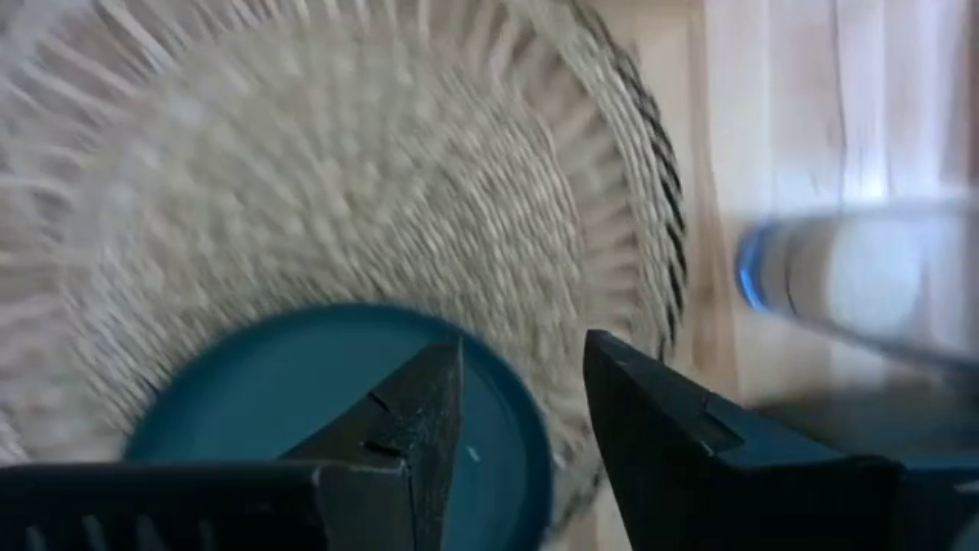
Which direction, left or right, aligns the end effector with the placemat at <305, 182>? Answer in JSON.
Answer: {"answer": "left"}
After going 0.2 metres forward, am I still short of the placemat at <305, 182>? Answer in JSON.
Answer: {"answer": false}
